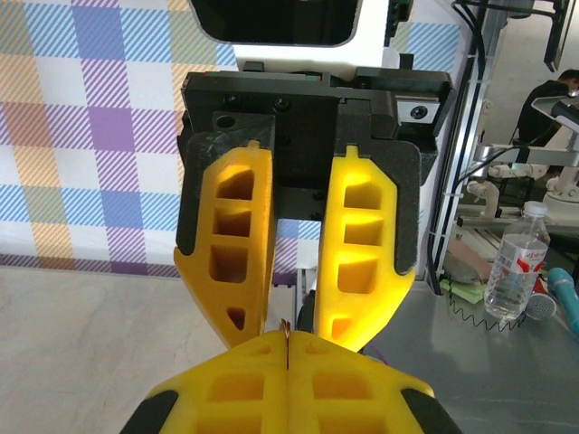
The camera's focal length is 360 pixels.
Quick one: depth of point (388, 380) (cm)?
The camera is separated from point (388, 380) by 6.7 centimetres.
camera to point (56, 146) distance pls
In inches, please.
In camera coordinates, point (56, 146) has a depth of 29.3 inches.
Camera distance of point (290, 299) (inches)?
The distance from the camera to point (290, 299) is 28.1 inches.
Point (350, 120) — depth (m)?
Relative to the camera, point (350, 120) sits at a depth of 0.113 metres.
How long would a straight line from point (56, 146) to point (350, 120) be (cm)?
From point (56, 146) to point (350, 120) it is 81.7 centimetres.
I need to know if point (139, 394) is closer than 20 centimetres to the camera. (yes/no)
no
